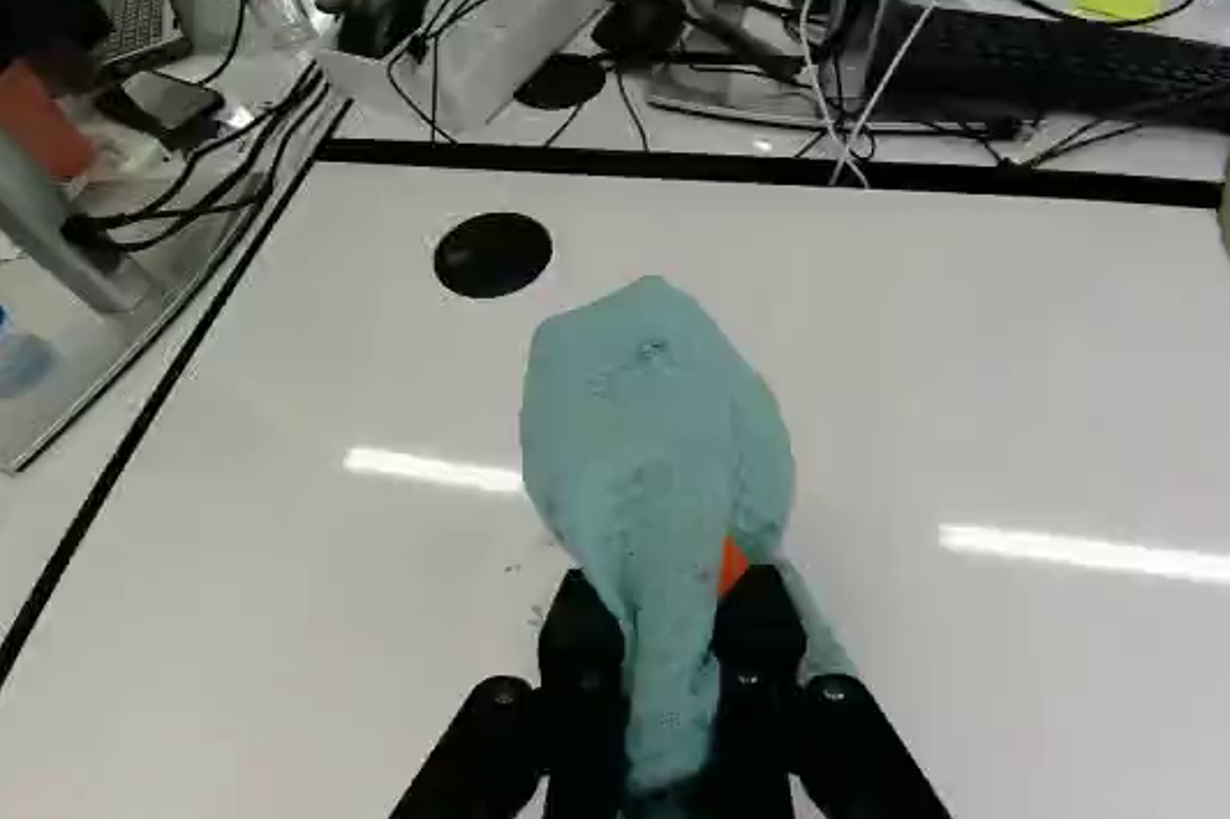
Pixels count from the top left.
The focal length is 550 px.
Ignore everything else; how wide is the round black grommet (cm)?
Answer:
Approximately 8.7 centimetres
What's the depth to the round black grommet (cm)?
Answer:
Approximately 39.8 centimetres
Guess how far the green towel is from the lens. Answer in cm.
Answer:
Approximately 12.9 centimetres
